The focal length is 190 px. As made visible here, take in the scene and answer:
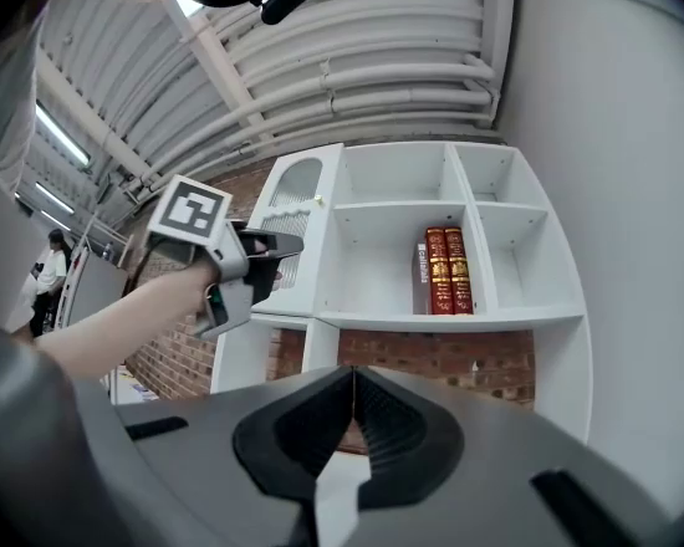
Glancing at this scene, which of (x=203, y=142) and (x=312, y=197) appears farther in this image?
(x=203, y=142)

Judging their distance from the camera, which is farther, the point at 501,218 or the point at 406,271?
the point at 406,271

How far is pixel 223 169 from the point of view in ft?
5.095

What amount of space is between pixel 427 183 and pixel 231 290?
831 mm

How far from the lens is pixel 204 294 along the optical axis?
0.568 ft

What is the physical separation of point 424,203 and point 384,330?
40.4 centimetres

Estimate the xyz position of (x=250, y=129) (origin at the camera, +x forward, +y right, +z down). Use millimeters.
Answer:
(1151, -697, -1082)

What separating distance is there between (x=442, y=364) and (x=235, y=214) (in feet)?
4.745

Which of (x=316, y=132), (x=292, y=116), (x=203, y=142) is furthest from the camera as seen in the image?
(x=203, y=142)

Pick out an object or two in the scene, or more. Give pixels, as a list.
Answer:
- glass door (291, 205)

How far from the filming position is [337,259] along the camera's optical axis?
0.597 metres

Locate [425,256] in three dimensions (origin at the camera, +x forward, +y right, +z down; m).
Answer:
(0.492, 0.233, -0.048)

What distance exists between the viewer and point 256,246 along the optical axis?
0.211m

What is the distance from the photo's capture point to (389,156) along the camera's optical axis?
0.647 meters

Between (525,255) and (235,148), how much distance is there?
6.644 feet

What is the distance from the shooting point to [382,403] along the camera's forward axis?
7.7 cm

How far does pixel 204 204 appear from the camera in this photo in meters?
0.157

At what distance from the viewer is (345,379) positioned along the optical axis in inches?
3.78
